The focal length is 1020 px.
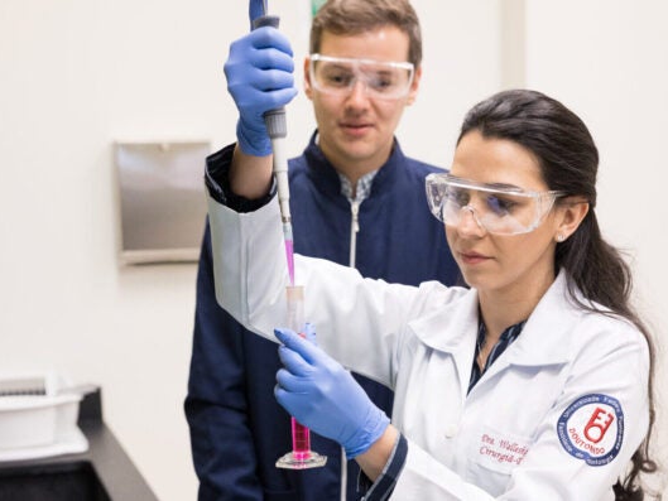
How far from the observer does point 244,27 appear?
2.75m

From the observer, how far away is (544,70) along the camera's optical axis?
9.09ft

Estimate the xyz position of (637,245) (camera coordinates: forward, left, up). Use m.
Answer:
(2.85, -0.85, 0.01)

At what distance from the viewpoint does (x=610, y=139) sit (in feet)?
9.23

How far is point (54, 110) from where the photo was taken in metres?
2.69

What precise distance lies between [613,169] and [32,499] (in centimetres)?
172

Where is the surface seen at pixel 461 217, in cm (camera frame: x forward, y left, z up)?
(148, -18, 5)

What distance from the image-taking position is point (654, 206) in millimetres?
2849

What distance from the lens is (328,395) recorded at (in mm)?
1348

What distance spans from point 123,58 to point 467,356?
1.52 meters

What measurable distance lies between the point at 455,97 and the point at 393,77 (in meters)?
1.03

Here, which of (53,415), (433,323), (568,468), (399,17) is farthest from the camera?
(53,415)

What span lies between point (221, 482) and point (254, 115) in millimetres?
789

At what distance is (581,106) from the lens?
2.79 m

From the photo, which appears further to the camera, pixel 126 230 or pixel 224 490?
pixel 126 230

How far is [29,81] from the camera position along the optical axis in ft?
8.77

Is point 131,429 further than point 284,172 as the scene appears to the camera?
Yes

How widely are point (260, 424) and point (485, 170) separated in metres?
0.72

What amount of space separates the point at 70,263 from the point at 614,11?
1.62 m

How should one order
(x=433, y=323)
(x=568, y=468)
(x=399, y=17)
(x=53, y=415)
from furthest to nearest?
(x=53, y=415) > (x=399, y=17) > (x=433, y=323) > (x=568, y=468)

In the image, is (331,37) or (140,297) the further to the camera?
(140,297)

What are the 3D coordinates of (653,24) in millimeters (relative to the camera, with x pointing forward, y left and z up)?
(2810, -880, 623)

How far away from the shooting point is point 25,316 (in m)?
2.70
